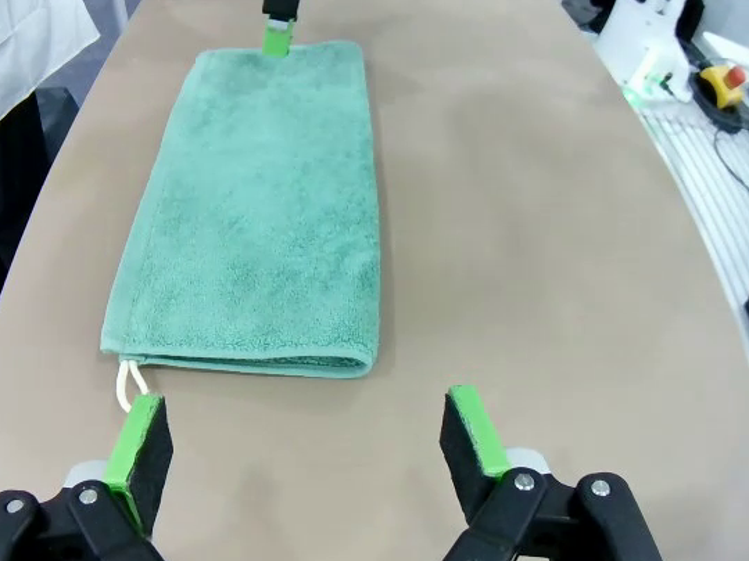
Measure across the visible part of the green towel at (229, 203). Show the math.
Physical span ≈ 18.0 cm
Opposite edges: (142, 199), (377, 211)
Span in pixels = √((377 - 142)² + (211 - 199)²) = 235 px
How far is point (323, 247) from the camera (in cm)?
34.9
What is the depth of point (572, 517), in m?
0.085
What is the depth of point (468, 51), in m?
0.508
